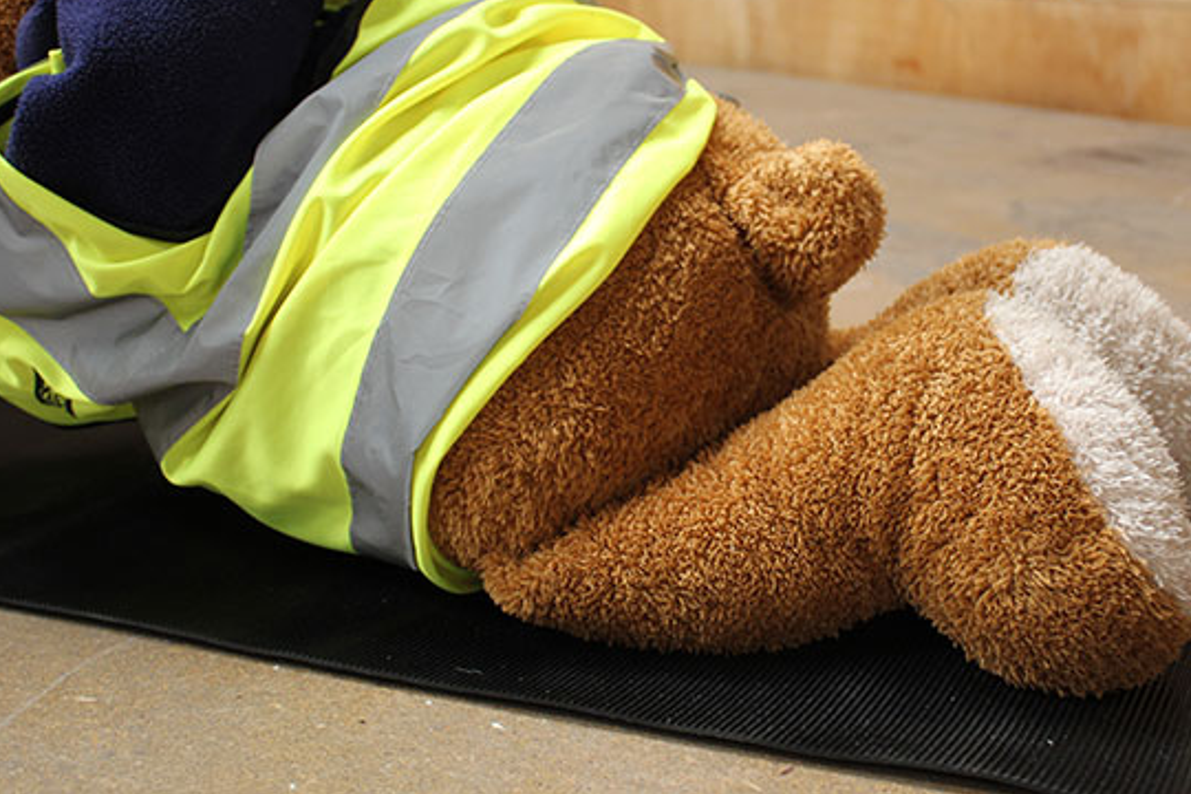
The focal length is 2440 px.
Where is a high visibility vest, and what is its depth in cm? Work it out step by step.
Location: (340, 254)
Endpoints: (9, 400), (704, 95)
Apparent size = √((704 - 9)² + (400 - 95)²) = 759 px
Actual size ≈ 37.1 cm
Depth = focal length · actual size / apparent size = 2440 · 37.1 / 759 = 119.3 cm
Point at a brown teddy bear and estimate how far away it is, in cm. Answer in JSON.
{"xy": [490, 248], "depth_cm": 115.8}
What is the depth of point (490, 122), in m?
1.194
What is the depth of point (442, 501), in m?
1.156
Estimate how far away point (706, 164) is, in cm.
119.4
